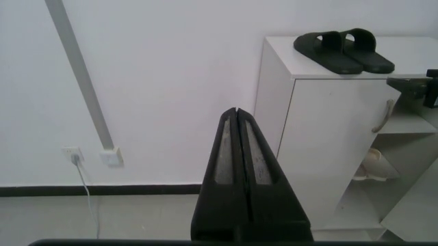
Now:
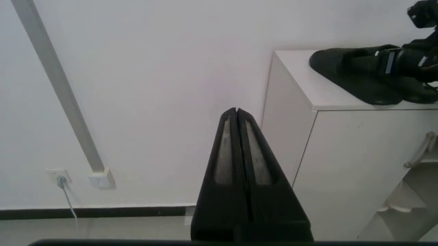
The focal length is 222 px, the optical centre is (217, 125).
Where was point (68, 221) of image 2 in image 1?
[81, 199]
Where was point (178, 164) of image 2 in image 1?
[181, 143]
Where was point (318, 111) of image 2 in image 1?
[296, 80]
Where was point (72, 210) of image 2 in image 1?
[86, 187]
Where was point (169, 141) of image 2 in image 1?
[173, 121]
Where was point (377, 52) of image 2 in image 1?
[347, 35]
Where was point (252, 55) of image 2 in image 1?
[246, 42]
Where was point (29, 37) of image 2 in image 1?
[54, 25]
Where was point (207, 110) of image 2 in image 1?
[207, 91]
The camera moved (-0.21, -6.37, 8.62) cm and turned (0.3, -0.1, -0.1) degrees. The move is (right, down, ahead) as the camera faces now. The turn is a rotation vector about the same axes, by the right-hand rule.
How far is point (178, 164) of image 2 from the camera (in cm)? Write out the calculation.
Same point in image 1: (181, 143)
Lens distortion: small
With the camera's turn undone = (181, 143) rotated by (-0.3, 0.1, 0.1) degrees = (181, 144)
Disparity in y = 144 - 164 = -20 px
Pixels from centre = 144 - 125 = 19 px
Depth = (focal length · move down - pixels from centre · move ahead) / disparity = (222 · (-6.37) - 19 · 8.62) / (-20) = (-1414.14 - 163.78) / (-20) = -1577.92 / (-20) = 78.9 cm
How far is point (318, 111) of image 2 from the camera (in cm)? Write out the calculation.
Same point in image 1: (296, 80)
Lens distortion: small
With the camera's turn undone = (296, 80) rotated by (-0.3, 0.1, 0.1) degrees = (296, 81)
Disparity in y = 81 - 111 = -30 px
Pixels from centre = 81 - 125 = -44 px
Depth = (focal length · move down - pixels from centre · move ahead) / disparity = (222 · (-6.37) - (-44) · 8.62) / (-30) = (-1414.14 - (-379.28)) / (-30) = -1034.86 / (-30) = 34.5 cm
